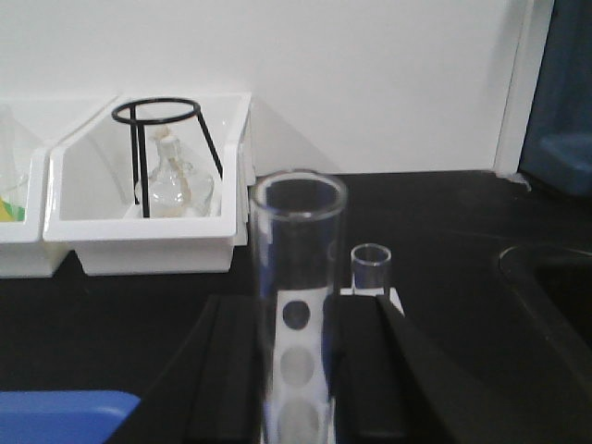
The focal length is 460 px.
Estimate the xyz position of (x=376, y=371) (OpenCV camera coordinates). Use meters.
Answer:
(0.015, 0.030, 0.083)

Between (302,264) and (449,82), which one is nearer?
(302,264)

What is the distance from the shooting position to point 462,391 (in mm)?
73

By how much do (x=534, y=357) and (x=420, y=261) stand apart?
0.423 feet

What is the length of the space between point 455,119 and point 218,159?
0.302 metres

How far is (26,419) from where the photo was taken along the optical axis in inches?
9.95

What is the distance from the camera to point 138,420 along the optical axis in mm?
69

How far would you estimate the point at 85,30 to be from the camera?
1.698ft

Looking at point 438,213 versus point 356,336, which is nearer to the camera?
point 356,336

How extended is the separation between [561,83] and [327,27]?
0.274 metres

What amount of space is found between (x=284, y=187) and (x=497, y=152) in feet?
1.857

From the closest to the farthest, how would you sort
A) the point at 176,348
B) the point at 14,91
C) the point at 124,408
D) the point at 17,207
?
the point at 124,408 → the point at 176,348 → the point at 17,207 → the point at 14,91

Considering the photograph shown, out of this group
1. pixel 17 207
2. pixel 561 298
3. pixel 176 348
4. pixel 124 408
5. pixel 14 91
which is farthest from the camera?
pixel 14 91

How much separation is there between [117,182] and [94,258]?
0.120m

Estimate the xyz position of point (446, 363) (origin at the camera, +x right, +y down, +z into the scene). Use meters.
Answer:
(0.027, 0.027, 0.082)

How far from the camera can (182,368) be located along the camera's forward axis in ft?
0.269

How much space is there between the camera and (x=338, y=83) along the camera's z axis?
0.550 metres

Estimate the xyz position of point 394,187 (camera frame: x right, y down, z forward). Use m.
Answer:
(0.125, -0.027, 0.566)

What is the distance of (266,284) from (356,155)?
0.521m

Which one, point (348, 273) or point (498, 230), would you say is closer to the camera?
point (348, 273)

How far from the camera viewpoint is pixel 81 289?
402 millimetres

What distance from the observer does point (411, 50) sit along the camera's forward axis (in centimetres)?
53.3

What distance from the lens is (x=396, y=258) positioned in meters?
0.432
